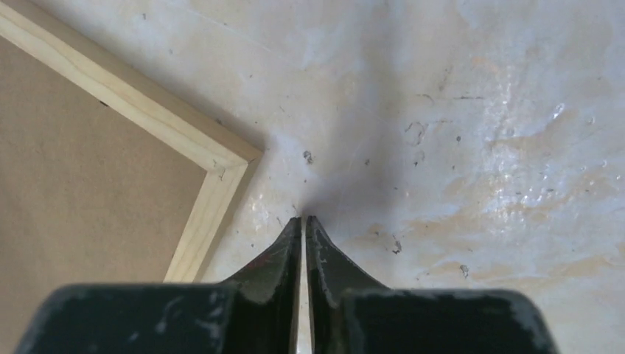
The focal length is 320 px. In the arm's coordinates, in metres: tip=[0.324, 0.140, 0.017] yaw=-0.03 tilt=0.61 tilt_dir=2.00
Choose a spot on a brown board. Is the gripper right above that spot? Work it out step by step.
Brown board: at (100, 187)
Going straight down, the gripper lands at: (304, 222)
Error right in the picture ~ -0.115 m
Error up in the picture ~ 0.006 m
Picture right, in the arm's axes = (cos(yaw), sin(yaw)) = (cos(-0.03), sin(-0.03)) = (1.000, -0.030)
Picture up, in the arm's axes = (-sin(yaw), cos(yaw)) = (0.030, 1.000)
Move = error right * picture right + error up * picture up = -0.115 * (1.000, -0.030) + 0.006 * (0.030, 1.000) = (-0.115, 0.009) m
Target = tip + move = (0.324, 0.140) + (-0.115, 0.009) = (0.209, 0.149) m
Length of the move = sqrt((-0.115)**2 + 0.009**2) = 0.115 m
Lined up (within 0.02 m)? 0.115 >= 0.02, so no
